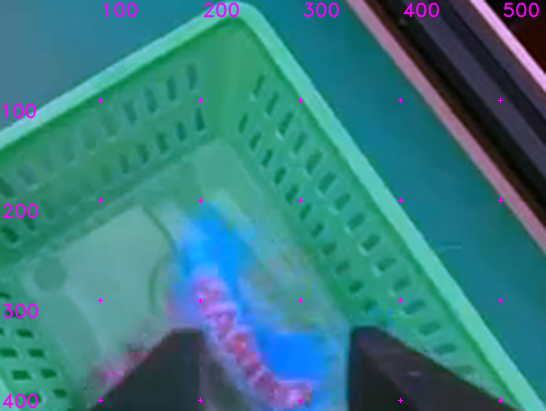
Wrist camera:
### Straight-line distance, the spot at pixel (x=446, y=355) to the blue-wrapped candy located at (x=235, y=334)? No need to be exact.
Around 63 millimetres.

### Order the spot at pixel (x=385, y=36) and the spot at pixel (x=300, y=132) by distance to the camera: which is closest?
The spot at pixel (x=300, y=132).

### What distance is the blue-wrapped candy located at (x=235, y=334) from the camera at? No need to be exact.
Around 234 millimetres.

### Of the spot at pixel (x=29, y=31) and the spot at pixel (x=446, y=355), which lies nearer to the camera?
The spot at pixel (x=446, y=355).

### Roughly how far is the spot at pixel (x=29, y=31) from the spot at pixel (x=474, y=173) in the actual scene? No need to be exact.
Around 164 millimetres.

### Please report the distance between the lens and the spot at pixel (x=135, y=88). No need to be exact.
Around 212 millimetres.

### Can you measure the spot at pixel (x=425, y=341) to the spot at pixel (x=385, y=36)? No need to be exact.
Around 118 millimetres.

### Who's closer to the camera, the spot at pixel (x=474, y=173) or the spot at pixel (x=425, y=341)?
The spot at pixel (x=425, y=341).

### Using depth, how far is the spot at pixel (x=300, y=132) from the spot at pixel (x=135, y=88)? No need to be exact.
Around 48 millimetres.

